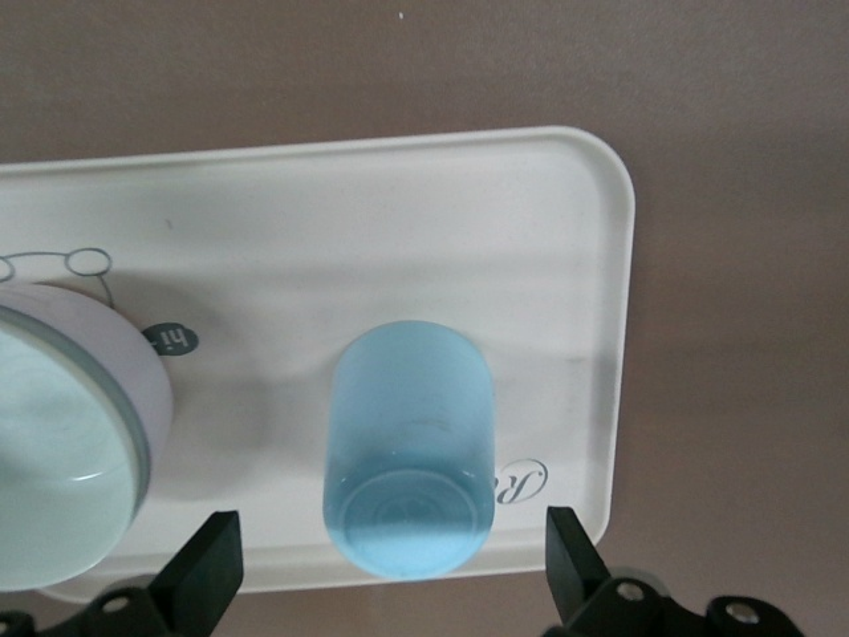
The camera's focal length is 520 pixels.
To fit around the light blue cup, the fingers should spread 2 inches.
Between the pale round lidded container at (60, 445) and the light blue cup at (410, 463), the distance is 7 inches.
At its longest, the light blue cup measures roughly 4 inches.
